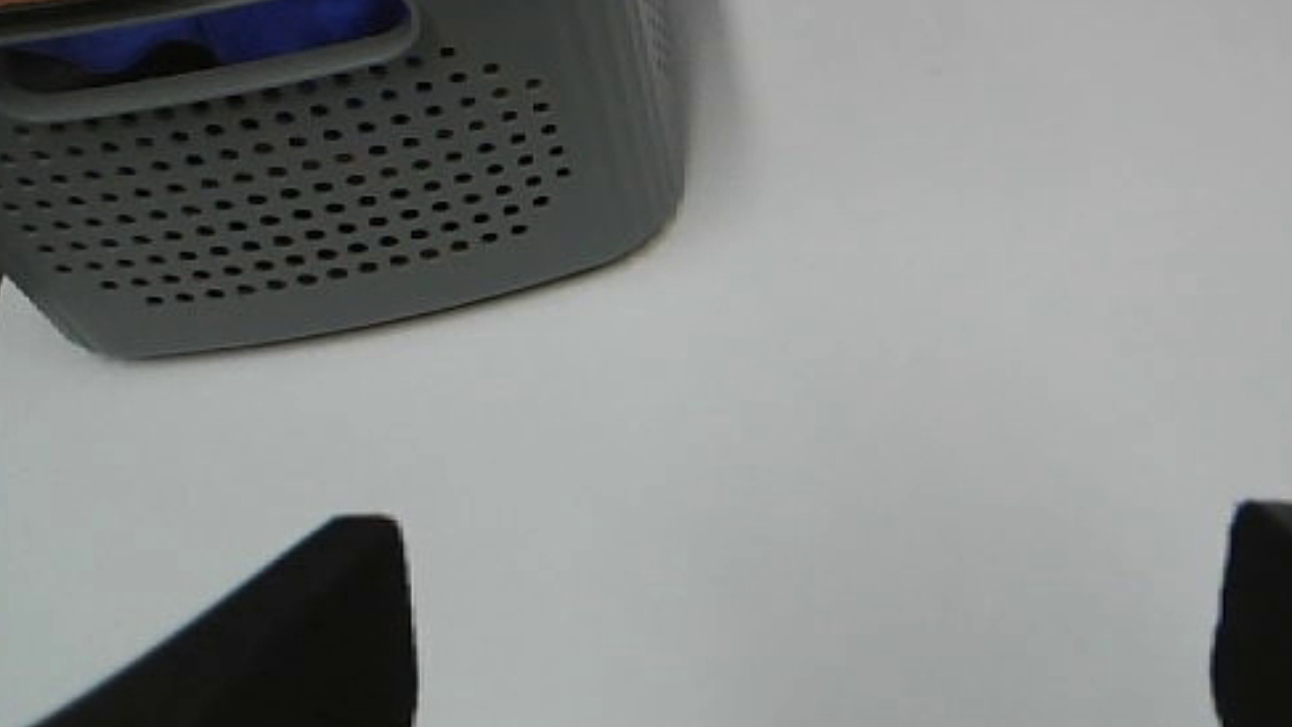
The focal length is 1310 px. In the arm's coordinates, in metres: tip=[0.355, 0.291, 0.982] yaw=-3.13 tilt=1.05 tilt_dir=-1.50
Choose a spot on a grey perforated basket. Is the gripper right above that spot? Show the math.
Grey perforated basket: at (340, 157)
Where the gripper would land: below the picture
Gap right in the picture ≈ -0.160 m
Gap up in the picture ≈ 0.233 m
Picture right, in the arm's axes = (cos(yaw), sin(yaw)) = (cos(-3.13), sin(-3.13)) = (-1.000, -0.012)
Picture up, in the arm's axes = (-sin(yaw), cos(yaw)) = (0.012, -1.000)
Move = gap right × picture right + gap up × picture up = -0.160 × (-1.000, -0.012) + 0.233 × (0.012, -1.000) = (0.163, -0.231) m
Goal = tip + move = (0.355, 0.291) + (0.163, -0.231) = (0.518, 0.060) m
Length of the move = √(0.163² + (-0.231)²) = 0.283 m
Lined up (within 0.02 m)? 0.283 ≥ 0.02, so no
